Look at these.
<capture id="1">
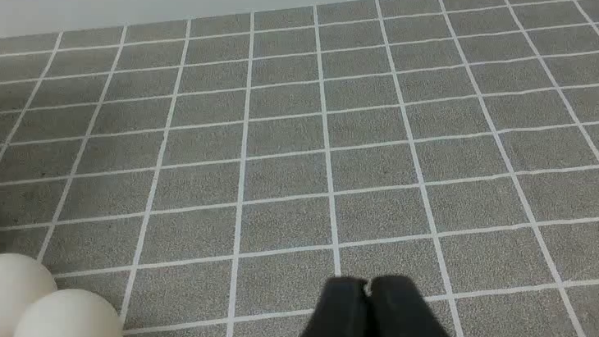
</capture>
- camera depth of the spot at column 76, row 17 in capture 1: 56.7cm.
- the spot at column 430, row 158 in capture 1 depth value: 40.5cm.
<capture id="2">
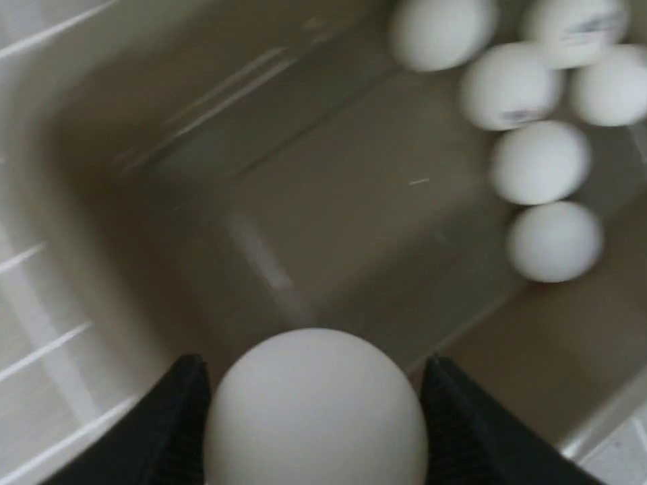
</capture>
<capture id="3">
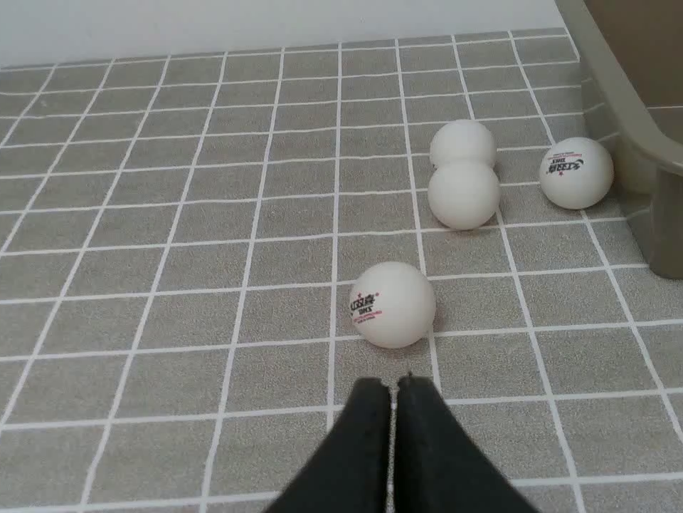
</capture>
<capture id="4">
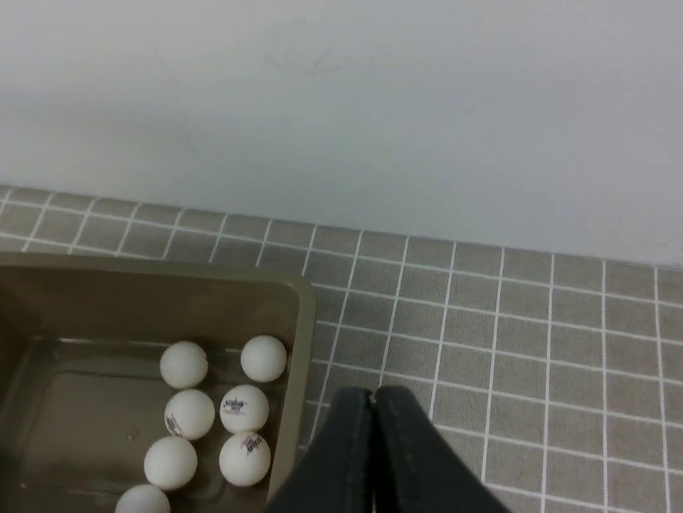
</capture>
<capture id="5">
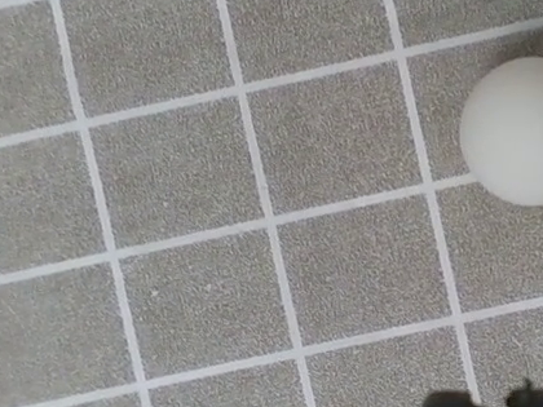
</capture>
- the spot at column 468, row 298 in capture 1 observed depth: 32.3cm.
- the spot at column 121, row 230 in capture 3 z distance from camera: 37.3cm.
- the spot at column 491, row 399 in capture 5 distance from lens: 32.9cm.
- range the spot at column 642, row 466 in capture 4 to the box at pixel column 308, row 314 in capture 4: 29.9cm.
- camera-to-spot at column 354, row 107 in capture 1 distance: 45.2cm.
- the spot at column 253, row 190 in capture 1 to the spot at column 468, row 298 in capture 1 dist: 13.2cm.
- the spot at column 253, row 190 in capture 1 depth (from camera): 39.9cm.
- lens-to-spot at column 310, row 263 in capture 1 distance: 35.1cm.
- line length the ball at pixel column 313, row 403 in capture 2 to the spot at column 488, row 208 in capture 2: 23.2cm.
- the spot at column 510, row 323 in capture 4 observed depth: 60.3cm.
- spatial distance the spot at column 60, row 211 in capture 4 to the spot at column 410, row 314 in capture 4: 39.9cm.
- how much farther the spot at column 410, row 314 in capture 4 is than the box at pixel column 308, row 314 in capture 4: 12.2cm.
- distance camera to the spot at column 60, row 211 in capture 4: 71.3cm.
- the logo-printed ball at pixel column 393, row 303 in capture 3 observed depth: 27.9cm.
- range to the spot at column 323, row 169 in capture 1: 40.7cm.
